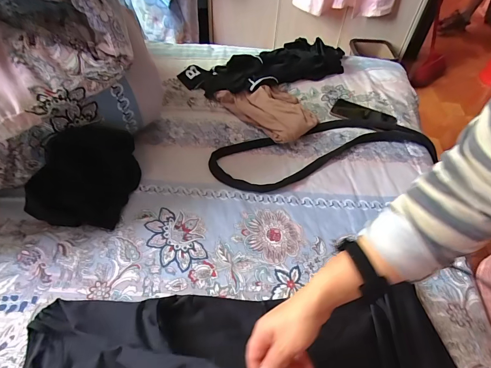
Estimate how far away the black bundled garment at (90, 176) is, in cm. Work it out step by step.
Edge pixels: (25, 183), (139, 182)
Real size ≈ 22.1 cm
Apparent size = sqrt((139 - 25)^2 + (183 - 182)^2) = 114 px
Focal length ≈ 310 px
Depth = focal length * real size / apparent size = 310 * 22.1 / 114 = 60.1 cm
